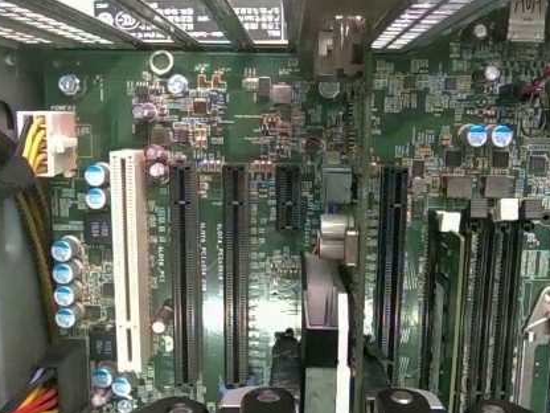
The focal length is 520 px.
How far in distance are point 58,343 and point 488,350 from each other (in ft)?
0.574

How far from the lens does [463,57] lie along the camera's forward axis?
194 mm

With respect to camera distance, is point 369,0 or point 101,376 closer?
point 369,0

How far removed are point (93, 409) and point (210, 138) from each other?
12.4cm

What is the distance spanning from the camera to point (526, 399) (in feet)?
0.705

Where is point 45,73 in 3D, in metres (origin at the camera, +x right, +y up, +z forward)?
(-0.088, 0.051, 0.202)

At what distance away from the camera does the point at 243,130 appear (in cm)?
20.3

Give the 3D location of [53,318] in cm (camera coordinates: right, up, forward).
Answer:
(-9.0, -4.5, 21.6)

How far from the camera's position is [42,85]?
20.3 centimetres

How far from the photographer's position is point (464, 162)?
201 mm

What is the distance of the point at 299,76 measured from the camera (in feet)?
0.653

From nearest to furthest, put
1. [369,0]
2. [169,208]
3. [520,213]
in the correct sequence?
[369,0], [520,213], [169,208]

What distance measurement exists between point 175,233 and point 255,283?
38 mm

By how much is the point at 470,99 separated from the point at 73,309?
176 millimetres

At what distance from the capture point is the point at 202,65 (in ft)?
0.656

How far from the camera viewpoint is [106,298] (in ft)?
0.707

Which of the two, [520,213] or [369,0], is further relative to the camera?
[520,213]

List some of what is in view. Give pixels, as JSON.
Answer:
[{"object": "graphics card", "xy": [325, 400]}]
